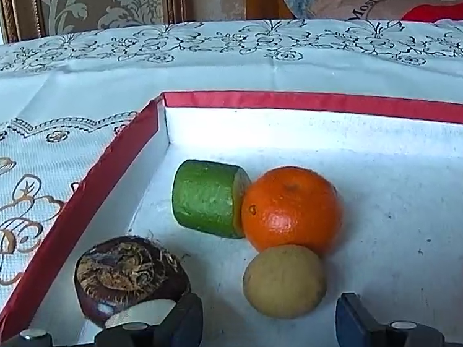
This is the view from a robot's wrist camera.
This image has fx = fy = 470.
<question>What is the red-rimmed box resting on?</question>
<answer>a patterned white tablecloth</answer>
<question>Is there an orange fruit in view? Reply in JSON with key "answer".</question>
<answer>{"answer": "yes"}</answer>
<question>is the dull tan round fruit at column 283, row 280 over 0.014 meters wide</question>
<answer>Yes</answer>
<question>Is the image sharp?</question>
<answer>The image is somewhat soft, but the main objects are still clear.</answer>
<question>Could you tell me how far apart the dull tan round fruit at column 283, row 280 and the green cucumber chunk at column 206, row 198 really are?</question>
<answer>About 0.055 meters</answer>
